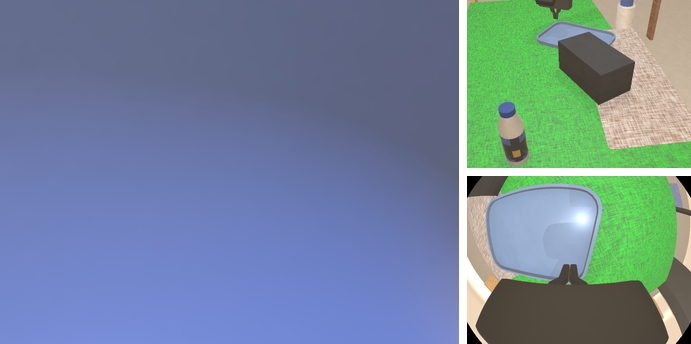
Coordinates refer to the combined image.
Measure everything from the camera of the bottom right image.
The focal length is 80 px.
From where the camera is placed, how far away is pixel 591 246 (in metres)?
0.135

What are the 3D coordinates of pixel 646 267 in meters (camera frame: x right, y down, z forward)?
(0.210, 0.024, 0.186)

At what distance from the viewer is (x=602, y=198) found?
0.339ft

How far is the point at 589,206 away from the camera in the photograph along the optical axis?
109 mm

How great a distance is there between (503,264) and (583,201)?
0.836ft

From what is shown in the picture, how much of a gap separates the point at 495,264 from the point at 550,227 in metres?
0.248

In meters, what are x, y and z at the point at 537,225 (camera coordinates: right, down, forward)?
(-0.075, -0.062, 0.120)

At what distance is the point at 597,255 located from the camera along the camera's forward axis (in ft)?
0.524

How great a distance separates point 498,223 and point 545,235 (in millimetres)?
137

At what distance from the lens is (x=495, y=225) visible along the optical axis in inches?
4.01

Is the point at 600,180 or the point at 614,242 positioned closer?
the point at 600,180

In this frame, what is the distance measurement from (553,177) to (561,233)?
0.359ft

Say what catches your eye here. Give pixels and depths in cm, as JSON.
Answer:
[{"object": "tray", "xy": [543, 229], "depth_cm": 12.5}]

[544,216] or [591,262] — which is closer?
[544,216]

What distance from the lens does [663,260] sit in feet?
0.584

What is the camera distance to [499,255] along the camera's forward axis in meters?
0.143

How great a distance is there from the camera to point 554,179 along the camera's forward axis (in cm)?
8.1
